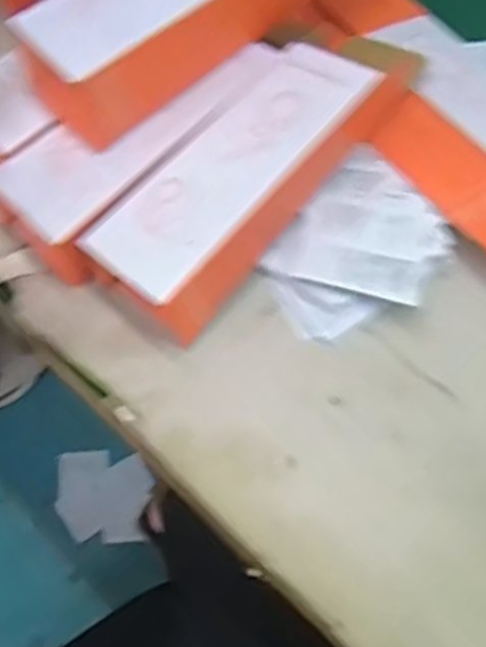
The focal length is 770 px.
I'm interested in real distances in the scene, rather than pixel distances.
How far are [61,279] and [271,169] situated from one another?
14.4 centimetres

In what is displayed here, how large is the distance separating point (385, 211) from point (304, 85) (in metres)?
0.09

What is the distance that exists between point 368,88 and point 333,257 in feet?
0.30

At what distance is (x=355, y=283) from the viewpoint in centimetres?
42.7

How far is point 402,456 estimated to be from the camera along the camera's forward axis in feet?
1.32

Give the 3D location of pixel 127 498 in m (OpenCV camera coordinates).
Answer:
(-0.169, 0.255, 1.141)

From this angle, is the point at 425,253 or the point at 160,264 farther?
the point at 425,253

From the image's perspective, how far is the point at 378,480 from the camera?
1.299 feet

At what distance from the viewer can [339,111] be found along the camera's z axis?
40.7 centimetres

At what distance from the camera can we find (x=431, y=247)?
43.7 cm

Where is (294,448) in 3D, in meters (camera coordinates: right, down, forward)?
(0.027, 0.064, 0.407)

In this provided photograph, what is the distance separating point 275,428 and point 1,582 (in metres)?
0.83

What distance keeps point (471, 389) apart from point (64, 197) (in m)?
0.24

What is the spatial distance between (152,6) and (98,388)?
204mm

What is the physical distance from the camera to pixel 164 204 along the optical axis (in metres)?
0.41

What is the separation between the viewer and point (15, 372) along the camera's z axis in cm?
117.9

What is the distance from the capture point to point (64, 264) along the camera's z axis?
0.46m

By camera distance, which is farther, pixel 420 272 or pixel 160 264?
pixel 420 272

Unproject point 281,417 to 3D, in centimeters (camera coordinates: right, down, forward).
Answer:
(2.0, 4.9, 41.4)

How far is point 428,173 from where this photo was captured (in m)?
0.46
